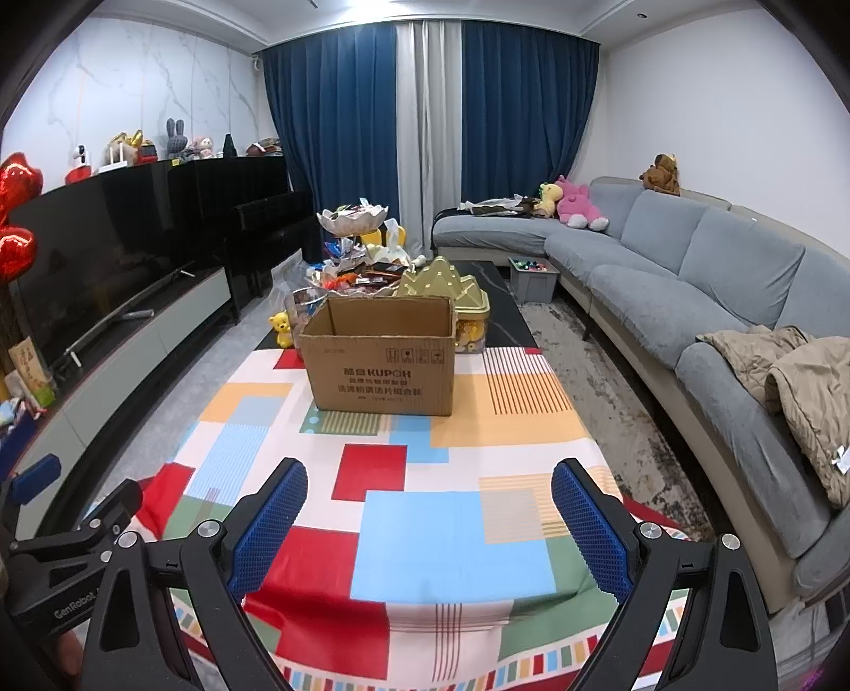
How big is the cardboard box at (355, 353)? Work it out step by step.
Actual size ≈ 23.3 cm
Edge pixels: (301, 352), (454, 356)
Size in pixels = sqrt((454 - 301)^2 + (356 - 352)^2) = 153 px
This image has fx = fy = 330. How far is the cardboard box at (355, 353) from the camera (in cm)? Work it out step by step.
Distance from the camera = focal length * actual size / size in pixels = 330 * 23.3 / 153 = 50.3 cm
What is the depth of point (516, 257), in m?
2.065
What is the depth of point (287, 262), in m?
0.792
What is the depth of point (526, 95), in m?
2.050
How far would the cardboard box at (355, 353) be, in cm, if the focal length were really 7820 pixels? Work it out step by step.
Distance from the camera = focal length * actual size / size in pixels = 7820 * 23.3 / 153 = 1190.9 cm
